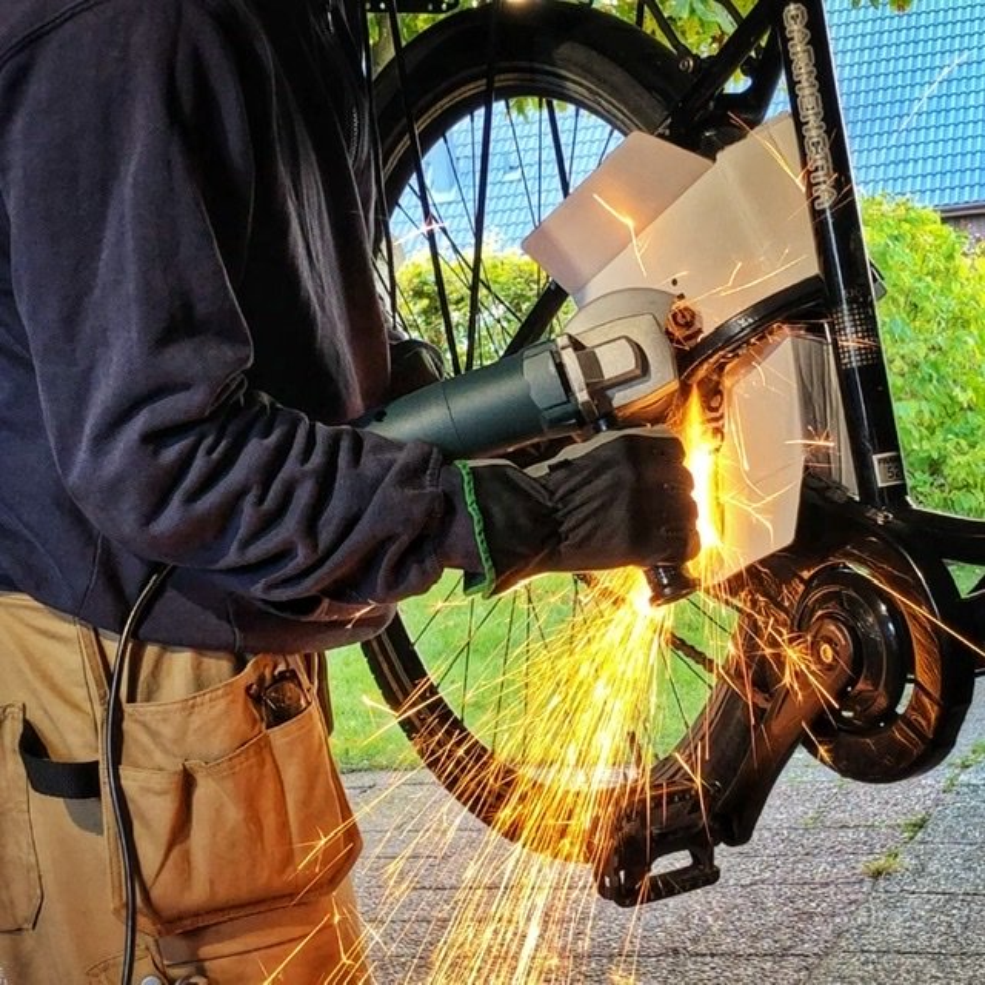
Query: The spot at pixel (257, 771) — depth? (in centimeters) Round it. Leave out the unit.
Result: 188
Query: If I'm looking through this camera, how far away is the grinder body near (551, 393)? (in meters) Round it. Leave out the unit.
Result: 1.82
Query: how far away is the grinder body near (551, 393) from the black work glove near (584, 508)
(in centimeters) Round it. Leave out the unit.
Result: 13
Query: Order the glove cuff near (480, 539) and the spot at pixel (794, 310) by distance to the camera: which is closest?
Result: glove cuff near (480, 539)
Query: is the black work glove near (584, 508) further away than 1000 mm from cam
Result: Yes.
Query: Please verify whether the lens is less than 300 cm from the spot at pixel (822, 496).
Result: Yes.
